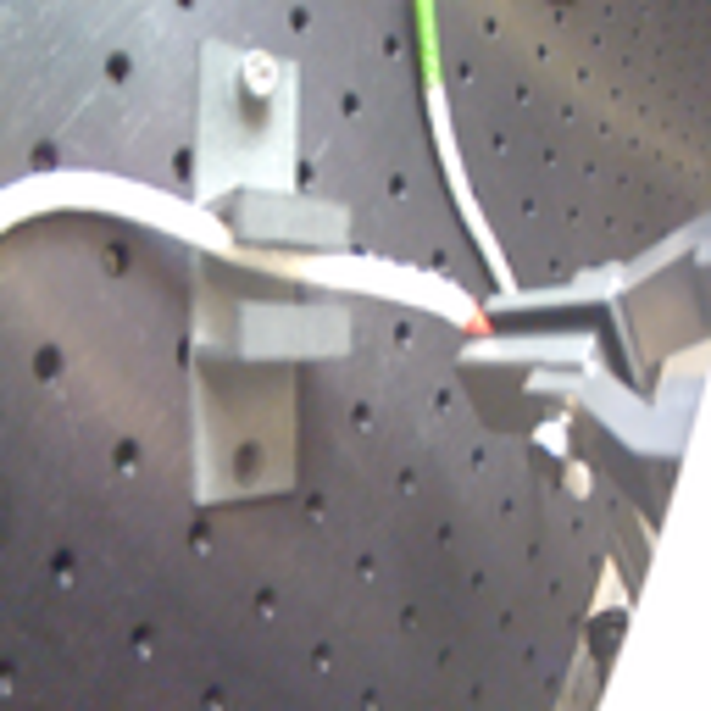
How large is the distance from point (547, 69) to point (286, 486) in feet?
0.562

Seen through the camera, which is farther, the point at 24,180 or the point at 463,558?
the point at 463,558

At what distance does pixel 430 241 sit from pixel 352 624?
92mm

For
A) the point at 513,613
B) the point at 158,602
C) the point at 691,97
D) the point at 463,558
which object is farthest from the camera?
the point at 691,97

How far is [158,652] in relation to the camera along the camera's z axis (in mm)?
129

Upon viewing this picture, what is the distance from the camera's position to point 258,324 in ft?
0.381

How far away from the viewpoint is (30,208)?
0.107m

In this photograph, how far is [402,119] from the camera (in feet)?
0.577

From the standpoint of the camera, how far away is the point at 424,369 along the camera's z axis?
0.600 ft

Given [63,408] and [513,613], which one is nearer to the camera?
[63,408]

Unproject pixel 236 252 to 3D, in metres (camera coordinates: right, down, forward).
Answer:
(-0.028, -0.018, 0.128)

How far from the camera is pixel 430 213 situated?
0.184 m

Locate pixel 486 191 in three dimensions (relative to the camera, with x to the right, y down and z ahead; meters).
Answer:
(0.044, -0.045, 0.201)

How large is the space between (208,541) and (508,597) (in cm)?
12.5

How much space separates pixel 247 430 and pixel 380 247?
59mm

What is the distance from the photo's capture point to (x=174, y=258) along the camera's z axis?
0.433ft

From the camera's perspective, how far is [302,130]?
0.153 m

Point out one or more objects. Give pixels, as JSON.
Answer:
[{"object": "cable", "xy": [341, 274]}]
